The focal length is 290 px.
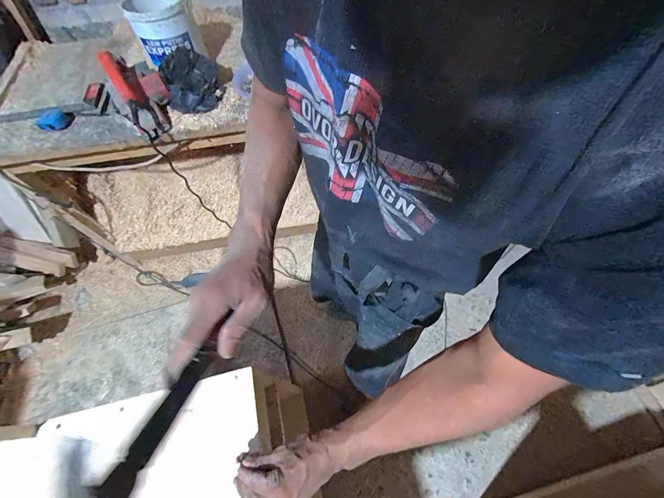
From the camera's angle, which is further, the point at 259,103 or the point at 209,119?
the point at 209,119

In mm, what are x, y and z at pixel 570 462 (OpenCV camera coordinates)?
(885, 792, 1060)

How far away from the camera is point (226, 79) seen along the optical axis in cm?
87.3

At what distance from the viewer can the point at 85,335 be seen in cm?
127.8

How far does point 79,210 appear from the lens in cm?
111.2

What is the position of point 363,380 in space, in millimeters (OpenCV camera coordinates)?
(83, 348, 758)

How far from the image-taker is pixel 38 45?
106.1cm

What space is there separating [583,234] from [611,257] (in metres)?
0.02

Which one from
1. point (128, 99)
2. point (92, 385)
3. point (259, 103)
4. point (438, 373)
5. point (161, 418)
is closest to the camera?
point (161, 418)

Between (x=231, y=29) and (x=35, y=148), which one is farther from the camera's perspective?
(x=231, y=29)

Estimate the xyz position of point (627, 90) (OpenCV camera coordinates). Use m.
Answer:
(0.126, -0.068, 0.122)

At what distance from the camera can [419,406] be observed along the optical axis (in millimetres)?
317

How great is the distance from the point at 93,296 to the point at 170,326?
439 millimetres

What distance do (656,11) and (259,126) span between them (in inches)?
14.49

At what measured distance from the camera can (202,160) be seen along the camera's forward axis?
1.22 metres

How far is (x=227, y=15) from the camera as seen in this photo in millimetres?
1160

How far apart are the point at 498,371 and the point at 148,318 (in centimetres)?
147.7

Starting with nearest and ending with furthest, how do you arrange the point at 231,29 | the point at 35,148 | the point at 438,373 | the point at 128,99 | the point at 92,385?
the point at 438,373, the point at 128,99, the point at 35,148, the point at 231,29, the point at 92,385

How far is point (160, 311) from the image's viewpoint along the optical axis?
1.34 m

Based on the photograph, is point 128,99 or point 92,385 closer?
point 128,99

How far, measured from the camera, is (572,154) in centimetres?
14.2

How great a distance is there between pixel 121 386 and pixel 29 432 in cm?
89.6

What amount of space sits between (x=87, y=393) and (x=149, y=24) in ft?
4.45
